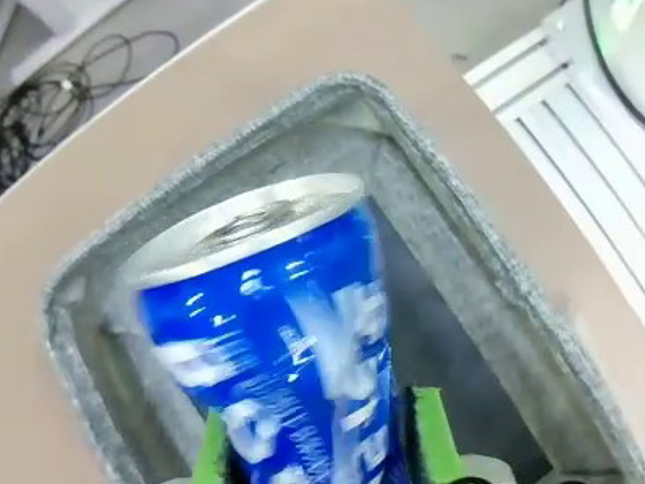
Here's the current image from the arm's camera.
How far apart, point to point, are the blue can at (280,369) and point (437,311)?
Answer: 23.4 cm or so.
If I'm looking through this camera, how far away is the blue can at (280,369)?
Answer: 11.0 cm, roughly.
From this vantage point, how far off is point (437,311)?
Answer: Roughly 33.1 cm from the viewpoint.
Am I right that point (227,144) is closer to the camera than point (7,353), or not? True or false?
Answer: true
Checking: how far is point (435,450) from my camera right now?
Answer: 11.5 cm.
Does point (71,219) or point (88,0) sit farther from the camera?
Answer: The farther one is point (88,0).
I'd like the distance from the camera to point (159,390).
Answer: Maybe 34.3 cm.
